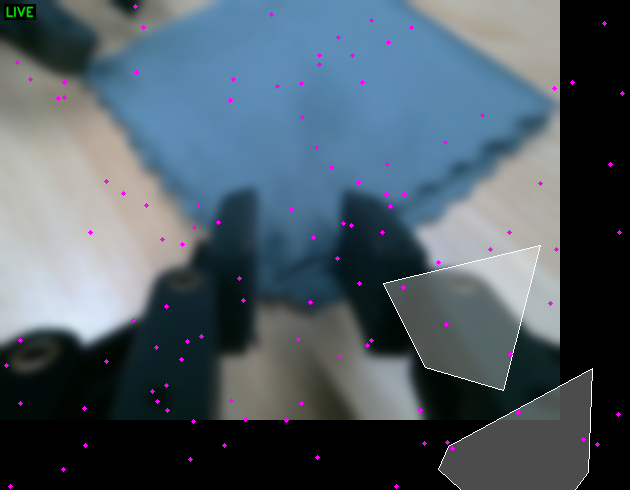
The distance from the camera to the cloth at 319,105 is 13.2 cm.
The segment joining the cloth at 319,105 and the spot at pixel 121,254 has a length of 8.1 cm.
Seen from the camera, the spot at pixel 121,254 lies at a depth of 11.5 cm.
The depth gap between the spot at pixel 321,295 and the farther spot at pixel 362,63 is 5.6 cm.
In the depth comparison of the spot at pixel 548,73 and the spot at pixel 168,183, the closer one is the spot at pixel 168,183.
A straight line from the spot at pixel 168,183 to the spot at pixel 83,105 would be 6.1 cm long.
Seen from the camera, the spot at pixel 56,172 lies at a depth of 13.0 cm.
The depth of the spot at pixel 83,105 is 14.6 cm.
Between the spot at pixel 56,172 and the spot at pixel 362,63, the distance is 12.1 cm.
